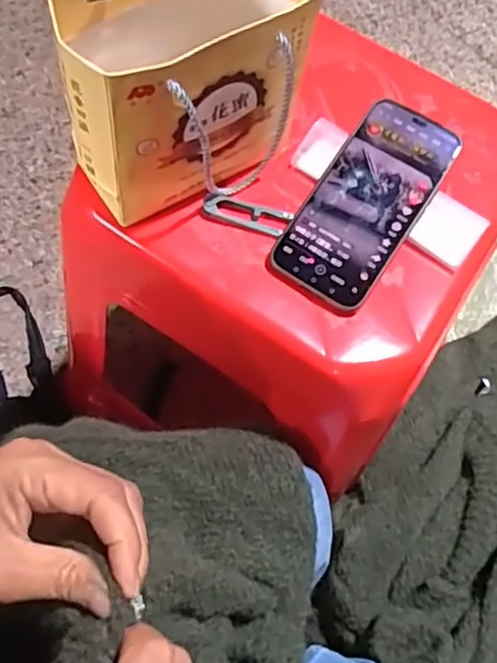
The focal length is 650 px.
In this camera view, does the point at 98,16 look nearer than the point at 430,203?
Yes

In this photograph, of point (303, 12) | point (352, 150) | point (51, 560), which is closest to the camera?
point (51, 560)

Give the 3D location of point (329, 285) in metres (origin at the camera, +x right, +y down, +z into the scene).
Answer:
(0.057, -0.034, 0.461)

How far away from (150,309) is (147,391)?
42.5 cm

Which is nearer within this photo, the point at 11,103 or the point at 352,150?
the point at 352,150

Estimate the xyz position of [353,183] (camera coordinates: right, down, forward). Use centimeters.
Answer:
(7.8, -11.0, 47.4)

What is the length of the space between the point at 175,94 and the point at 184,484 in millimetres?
264

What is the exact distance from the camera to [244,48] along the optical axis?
1.232 feet

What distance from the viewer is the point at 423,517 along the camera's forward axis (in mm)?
665

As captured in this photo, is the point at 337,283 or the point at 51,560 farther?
the point at 337,283

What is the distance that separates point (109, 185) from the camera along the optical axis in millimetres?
436

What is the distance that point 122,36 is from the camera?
0.419 m

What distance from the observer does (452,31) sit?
4.038 ft

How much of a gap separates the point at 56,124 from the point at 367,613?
86.2 centimetres

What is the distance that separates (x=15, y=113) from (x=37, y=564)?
945mm

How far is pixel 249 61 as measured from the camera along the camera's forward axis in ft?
1.272

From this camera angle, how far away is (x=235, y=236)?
0.479 metres

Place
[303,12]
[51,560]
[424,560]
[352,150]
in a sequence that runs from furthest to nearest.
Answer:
[424,560], [352,150], [303,12], [51,560]

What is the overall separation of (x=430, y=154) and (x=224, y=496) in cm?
28.9

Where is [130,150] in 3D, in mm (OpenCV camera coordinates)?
(-72, -112, 394)

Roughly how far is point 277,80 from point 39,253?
26.03 inches

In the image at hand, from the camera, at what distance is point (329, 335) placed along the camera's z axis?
1.514 ft

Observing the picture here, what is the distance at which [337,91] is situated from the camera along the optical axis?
21.57 inches
